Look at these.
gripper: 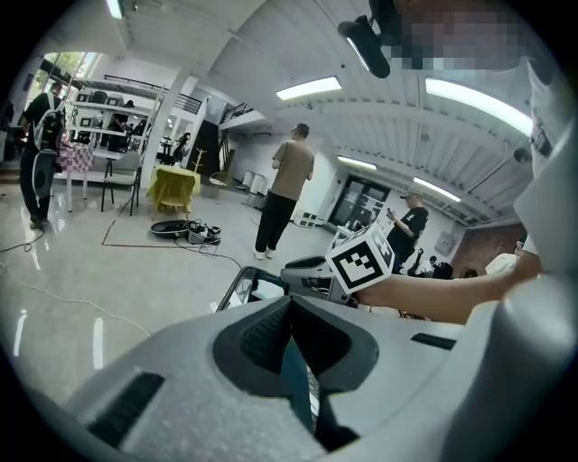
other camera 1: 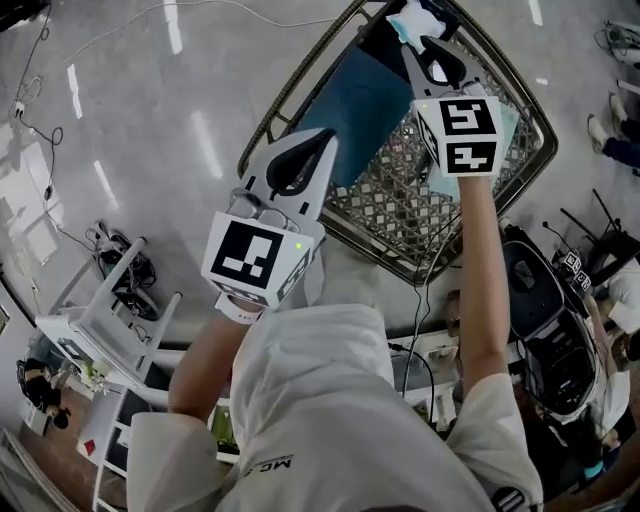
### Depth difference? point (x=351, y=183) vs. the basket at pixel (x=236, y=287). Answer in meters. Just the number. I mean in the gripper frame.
4.56

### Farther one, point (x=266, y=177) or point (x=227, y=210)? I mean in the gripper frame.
point (x=266, y=177)

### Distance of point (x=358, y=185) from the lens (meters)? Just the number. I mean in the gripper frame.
4.80

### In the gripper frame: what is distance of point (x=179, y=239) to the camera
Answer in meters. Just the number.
1.36

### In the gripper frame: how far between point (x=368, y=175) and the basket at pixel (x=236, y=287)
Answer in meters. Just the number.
5.26

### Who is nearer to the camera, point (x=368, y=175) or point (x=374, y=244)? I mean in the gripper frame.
point (x=374, y=244)

